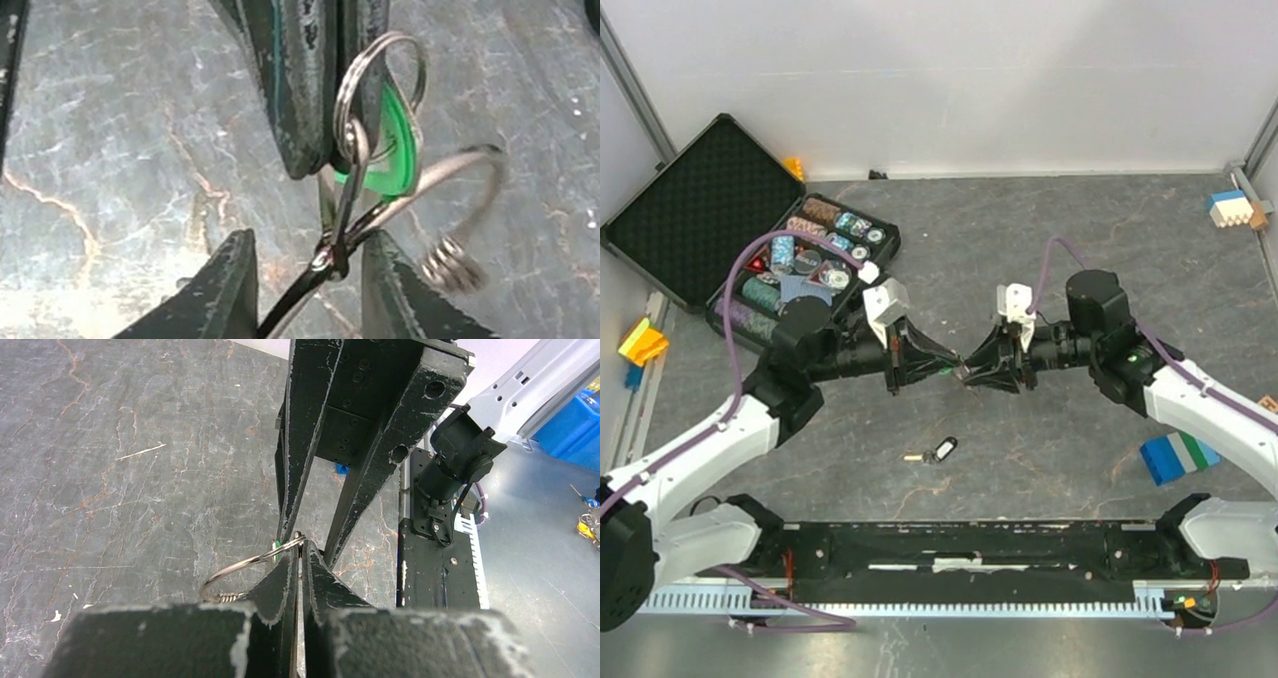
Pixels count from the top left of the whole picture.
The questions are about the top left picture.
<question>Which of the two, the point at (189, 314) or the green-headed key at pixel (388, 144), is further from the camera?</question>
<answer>green-headed key at pixel (388, 144)</answer>
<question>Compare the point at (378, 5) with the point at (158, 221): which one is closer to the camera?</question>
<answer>point at (378, 5)</answer>
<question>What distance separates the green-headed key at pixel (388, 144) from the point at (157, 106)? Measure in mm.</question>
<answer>271</answer>
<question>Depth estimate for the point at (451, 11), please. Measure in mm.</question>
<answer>402</answer>
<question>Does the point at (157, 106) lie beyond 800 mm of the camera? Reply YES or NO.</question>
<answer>NO</answer>
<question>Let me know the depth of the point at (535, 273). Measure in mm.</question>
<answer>339</answer>
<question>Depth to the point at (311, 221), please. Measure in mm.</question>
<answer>353</answer>
